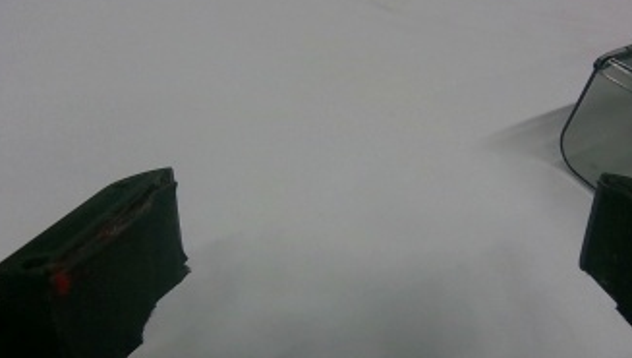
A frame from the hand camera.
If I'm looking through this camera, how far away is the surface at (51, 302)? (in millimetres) 58 mm
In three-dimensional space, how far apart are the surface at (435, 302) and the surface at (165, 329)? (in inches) 3.3 in
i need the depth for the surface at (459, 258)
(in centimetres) 14.6 cm
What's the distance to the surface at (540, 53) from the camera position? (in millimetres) 252 mm
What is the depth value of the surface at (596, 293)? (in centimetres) 13.6 cm
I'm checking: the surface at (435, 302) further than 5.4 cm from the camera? yes
